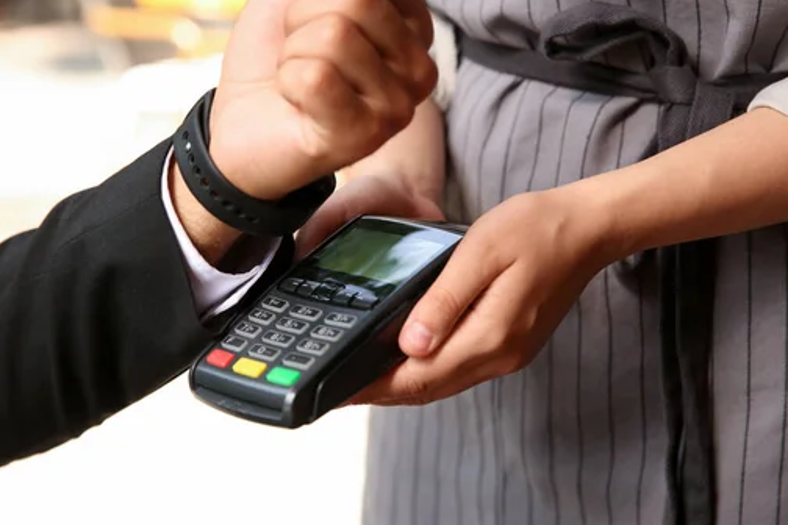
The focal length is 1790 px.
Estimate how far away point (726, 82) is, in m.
0.898
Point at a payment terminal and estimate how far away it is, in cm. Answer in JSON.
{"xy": [324, 322], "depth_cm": 81.6}
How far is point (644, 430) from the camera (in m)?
0.930
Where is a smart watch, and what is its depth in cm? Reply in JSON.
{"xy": [230, 194], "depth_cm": 86.9}
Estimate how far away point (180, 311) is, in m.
0.898
